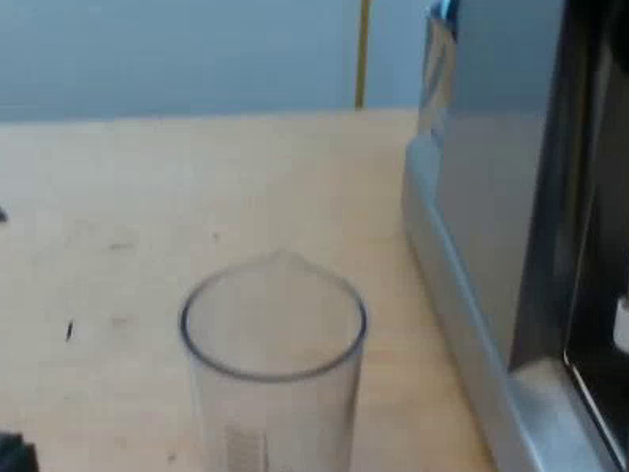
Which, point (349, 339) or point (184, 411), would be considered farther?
point (184, 411)

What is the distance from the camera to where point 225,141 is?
59.5 cm

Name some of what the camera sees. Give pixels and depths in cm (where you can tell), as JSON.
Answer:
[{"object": "clear measuring glass", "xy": [273, 466]}, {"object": "espresso machine", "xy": [498, 116], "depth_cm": 34.4}]

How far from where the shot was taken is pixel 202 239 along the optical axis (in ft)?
1.65

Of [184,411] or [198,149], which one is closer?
[184,411]

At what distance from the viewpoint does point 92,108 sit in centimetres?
106.7

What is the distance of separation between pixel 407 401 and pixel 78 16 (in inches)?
29.19

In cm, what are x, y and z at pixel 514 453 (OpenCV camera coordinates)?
(6.8, 7.5, 32.8)

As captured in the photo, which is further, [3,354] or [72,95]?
[72,95]

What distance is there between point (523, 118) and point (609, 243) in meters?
0.05

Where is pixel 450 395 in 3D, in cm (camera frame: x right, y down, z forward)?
(5.8, 6.8, 40.6)

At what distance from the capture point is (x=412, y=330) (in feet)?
1.45

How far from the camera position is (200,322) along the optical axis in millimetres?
272

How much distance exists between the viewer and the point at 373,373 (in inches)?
16.43

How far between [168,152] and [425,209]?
0.20m

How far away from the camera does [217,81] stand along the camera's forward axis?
105.8cm

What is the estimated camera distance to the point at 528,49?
314mm

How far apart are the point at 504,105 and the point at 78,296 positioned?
0.23 metres
